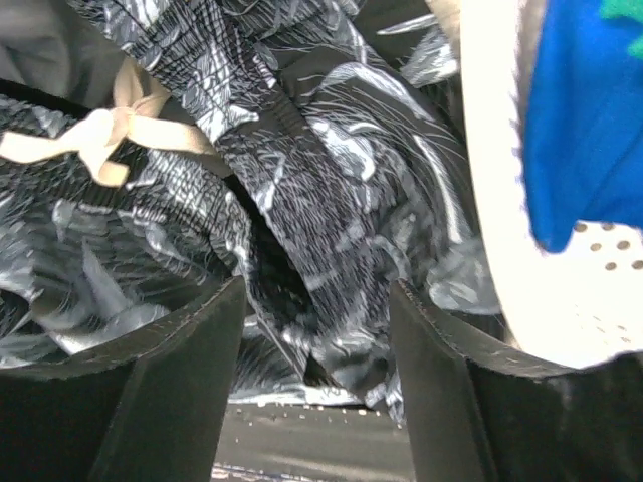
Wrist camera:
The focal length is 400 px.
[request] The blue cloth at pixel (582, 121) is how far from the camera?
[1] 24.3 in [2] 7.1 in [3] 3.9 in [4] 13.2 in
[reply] [2]
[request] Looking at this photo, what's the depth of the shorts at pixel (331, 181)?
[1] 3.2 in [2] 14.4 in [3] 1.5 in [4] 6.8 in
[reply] [4]
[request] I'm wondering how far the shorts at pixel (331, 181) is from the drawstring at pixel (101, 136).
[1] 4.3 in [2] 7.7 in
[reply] [1]
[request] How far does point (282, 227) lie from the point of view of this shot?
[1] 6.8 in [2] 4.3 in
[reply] [1]
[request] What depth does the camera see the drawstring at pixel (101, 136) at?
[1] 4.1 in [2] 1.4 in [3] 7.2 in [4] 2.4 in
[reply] [3]
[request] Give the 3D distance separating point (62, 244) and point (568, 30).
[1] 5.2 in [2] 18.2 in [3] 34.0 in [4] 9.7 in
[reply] [4]
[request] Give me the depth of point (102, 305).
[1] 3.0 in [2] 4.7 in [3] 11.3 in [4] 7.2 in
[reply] [4]
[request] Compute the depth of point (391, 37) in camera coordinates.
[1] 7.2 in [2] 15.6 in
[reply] [1]
